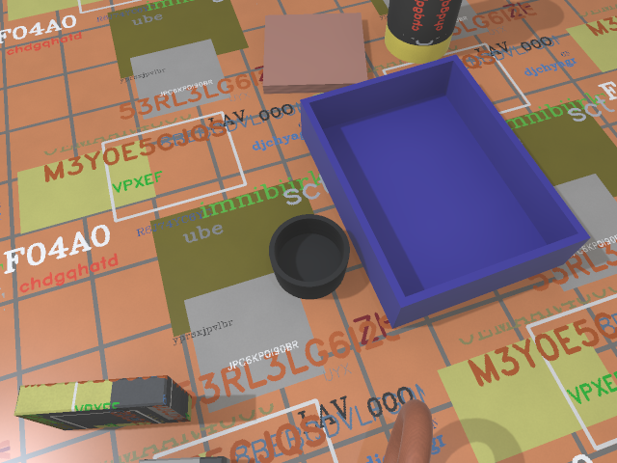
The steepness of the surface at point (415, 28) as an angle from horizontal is 90°.
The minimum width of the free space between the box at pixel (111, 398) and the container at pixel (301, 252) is 0.07 m.
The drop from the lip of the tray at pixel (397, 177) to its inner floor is 0.03 m.
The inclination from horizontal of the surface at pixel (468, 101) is 90°.
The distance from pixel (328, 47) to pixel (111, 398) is 0.26 m.
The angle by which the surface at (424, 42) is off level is 89°.
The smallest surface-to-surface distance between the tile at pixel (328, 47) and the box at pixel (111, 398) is 0.20 m.
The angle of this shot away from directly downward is 29°.
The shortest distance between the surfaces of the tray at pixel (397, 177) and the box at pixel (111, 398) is 0.10 m.
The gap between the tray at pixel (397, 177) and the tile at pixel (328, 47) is 0.02 m.
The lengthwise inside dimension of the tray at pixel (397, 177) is 0.13 m.
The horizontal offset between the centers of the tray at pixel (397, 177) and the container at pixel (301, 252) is 0.08 m.
